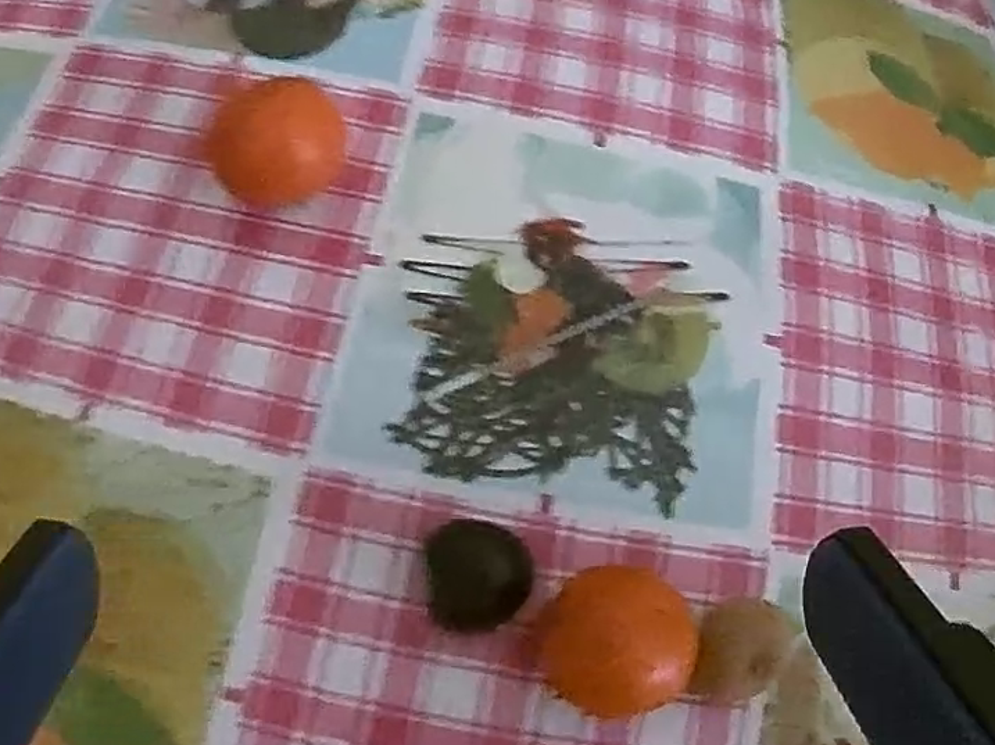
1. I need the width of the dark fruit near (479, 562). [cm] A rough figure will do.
The dark fruit near (479, 562): about 2 cm.
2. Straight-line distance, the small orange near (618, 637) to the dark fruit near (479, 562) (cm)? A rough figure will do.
~4 cm
